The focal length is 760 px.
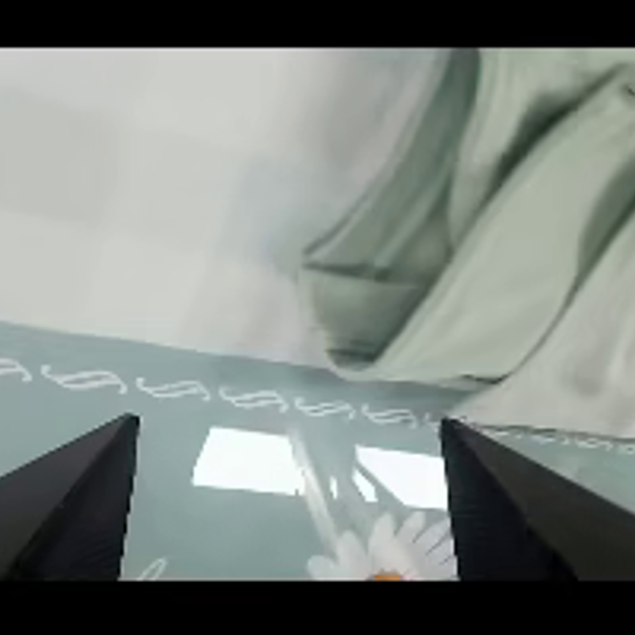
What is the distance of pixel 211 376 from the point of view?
305 millimetres

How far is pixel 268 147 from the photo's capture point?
0.267 meters

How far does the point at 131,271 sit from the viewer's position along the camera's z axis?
0.887 ft

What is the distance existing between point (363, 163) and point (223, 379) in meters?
0.102

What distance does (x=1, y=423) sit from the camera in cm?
28.0

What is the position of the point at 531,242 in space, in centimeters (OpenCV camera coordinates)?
(8.9, -3.1, 32.0)

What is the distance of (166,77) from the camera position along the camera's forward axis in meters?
0.243

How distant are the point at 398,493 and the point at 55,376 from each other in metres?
0.183

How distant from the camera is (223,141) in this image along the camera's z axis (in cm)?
26.0

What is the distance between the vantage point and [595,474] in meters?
0.434

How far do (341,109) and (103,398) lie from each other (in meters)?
0.140

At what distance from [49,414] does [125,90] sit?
0.407 feet

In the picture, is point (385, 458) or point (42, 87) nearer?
point (42, 87)

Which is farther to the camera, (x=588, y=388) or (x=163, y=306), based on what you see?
(x=588, y=388)

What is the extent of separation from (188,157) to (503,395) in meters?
0.195

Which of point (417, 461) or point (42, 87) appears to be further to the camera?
point (417, 461)

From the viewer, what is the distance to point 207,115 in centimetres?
25.4

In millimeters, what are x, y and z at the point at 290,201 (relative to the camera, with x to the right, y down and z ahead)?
(-10, -43, 281)

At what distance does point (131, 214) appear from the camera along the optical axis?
0.260 meters

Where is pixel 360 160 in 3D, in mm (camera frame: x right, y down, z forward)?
(16, -58, 283)

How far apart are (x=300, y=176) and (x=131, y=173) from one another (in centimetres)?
6.1
